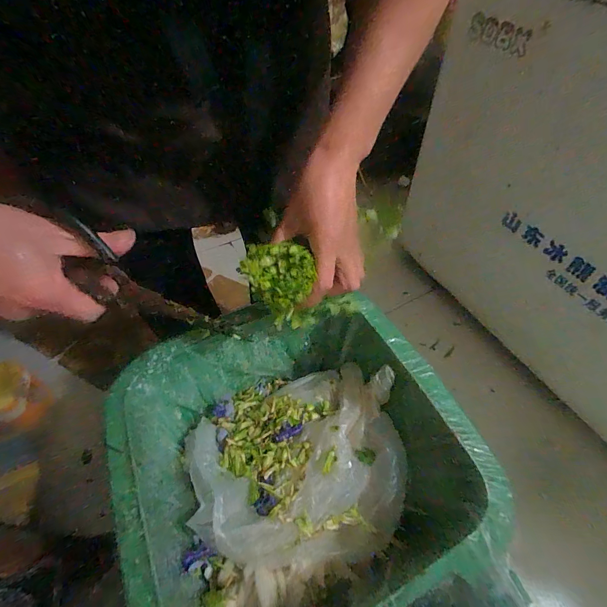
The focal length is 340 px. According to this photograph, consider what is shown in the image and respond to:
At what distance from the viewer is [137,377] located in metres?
0.459

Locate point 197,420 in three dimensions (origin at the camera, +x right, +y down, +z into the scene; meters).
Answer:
(-0.194, 0.215, 0.622)

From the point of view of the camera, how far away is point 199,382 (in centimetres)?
55.8

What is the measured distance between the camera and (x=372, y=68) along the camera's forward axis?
0.313 meters

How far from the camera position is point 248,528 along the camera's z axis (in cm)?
44.1

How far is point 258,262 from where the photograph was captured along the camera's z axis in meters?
0.330

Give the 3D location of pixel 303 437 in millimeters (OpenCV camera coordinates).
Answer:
(0, 209, 530)

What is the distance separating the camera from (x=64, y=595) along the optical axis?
45.1 centimetres

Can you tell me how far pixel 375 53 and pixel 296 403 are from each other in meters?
0.479

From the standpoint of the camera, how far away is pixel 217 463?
0.516 meters

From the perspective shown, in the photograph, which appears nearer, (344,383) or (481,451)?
(481,451)

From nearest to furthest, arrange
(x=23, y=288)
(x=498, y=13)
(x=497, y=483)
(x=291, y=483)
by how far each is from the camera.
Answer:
(x=23, y=288) < (x=497, y=483) < (x=291, y=483) < (x=498, y=13)

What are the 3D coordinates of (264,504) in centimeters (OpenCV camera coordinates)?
(-5.3, 27.4, 46.2)

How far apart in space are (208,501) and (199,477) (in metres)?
0.042

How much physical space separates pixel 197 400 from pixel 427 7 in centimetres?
57.8

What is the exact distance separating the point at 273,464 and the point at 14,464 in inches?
22.35

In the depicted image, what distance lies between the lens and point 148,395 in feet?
1.602

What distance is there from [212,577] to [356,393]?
0.318 m

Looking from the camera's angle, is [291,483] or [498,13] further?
[498,13]

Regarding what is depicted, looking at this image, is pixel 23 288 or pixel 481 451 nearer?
pixel 23 288

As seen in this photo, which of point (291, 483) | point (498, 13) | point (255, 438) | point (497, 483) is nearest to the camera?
point (497, 483)

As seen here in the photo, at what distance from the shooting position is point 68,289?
0.916 feet

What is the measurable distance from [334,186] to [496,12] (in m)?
0.752
